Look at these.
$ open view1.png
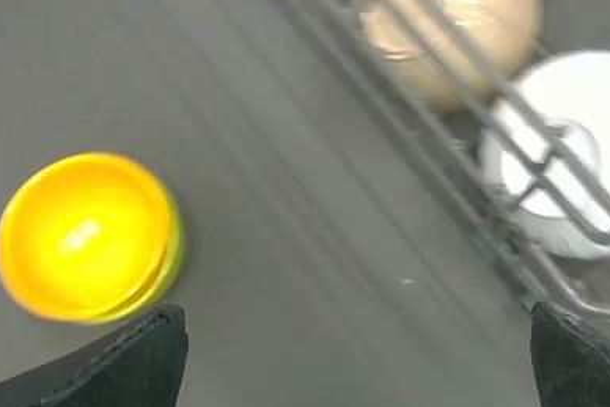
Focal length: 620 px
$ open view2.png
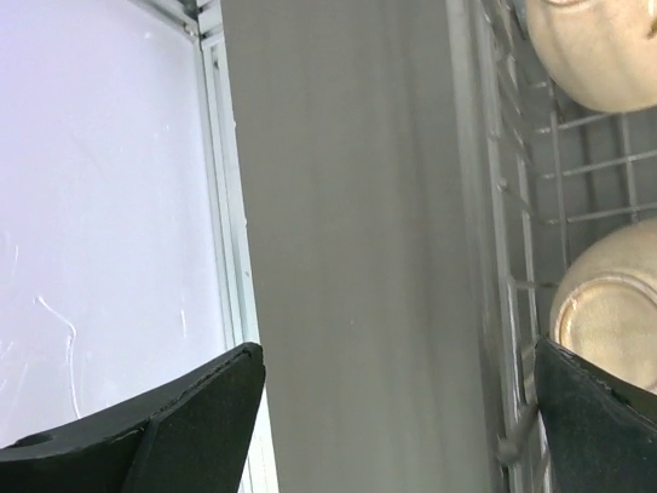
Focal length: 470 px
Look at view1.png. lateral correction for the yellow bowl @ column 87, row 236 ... left
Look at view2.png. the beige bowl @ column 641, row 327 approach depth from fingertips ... 4.5 centimetres
